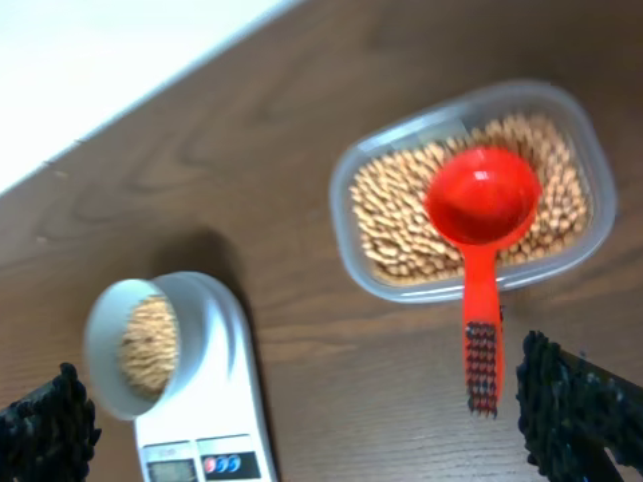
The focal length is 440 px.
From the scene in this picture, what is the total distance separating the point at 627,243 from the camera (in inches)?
11.68

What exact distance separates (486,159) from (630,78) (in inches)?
4.94

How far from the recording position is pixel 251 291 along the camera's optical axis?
1.381ft

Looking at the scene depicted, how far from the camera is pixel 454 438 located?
1.066ft

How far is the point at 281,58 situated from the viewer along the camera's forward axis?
443 millimetres

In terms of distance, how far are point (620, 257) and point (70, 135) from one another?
2.034ft

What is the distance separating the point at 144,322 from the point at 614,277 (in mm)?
384

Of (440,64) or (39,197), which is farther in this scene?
(39,197)

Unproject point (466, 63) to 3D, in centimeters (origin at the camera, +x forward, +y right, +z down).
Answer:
(35.9, 11.7, -14.4)

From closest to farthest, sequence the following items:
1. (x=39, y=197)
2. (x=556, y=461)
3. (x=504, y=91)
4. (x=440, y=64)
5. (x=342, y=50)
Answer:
1. (x=556, y=461)
2. (x=504, y=91)
3. (x=440, y=64)
4. (x=342, y=50)
5. (x=39, y=197)

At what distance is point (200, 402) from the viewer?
1.311 ft

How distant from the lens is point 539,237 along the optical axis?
0.275m

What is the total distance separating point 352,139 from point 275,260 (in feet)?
0.436

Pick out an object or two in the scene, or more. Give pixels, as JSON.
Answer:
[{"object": "clear tub", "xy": [363, 181]}]

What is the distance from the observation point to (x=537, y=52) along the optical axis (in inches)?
13.25

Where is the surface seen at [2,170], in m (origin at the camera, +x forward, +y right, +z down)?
(0.603, -0.472, -0.104)

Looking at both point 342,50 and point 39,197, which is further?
point 39,197

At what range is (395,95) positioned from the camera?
1.254 feet
